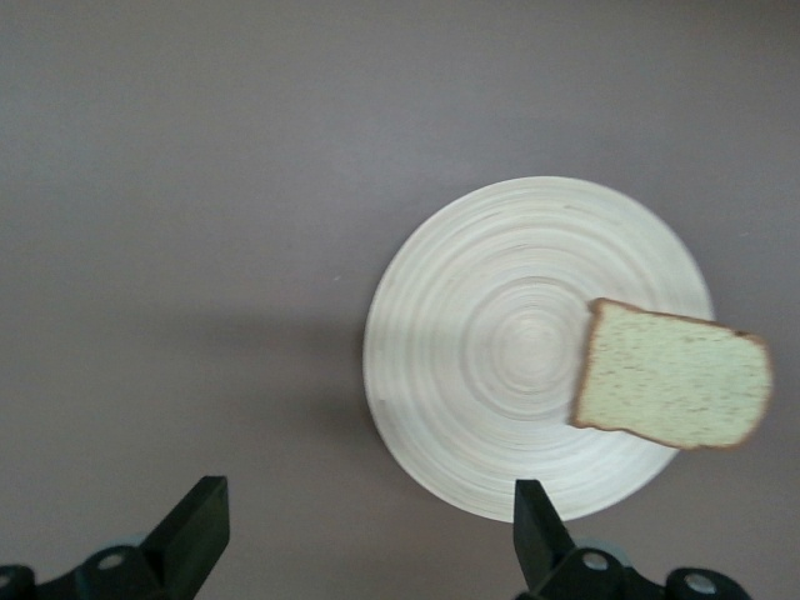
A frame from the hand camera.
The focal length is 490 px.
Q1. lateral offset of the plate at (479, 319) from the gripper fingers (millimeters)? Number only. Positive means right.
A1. 77

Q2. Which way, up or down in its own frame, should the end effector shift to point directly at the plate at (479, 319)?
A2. up

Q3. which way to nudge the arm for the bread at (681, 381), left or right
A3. right

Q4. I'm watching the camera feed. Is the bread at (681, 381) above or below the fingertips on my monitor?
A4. above

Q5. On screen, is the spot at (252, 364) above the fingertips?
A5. yes

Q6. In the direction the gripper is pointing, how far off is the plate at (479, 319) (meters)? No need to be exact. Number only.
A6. 0.27

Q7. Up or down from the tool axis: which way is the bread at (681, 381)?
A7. down

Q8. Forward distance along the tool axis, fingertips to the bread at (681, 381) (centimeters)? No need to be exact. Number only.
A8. 23

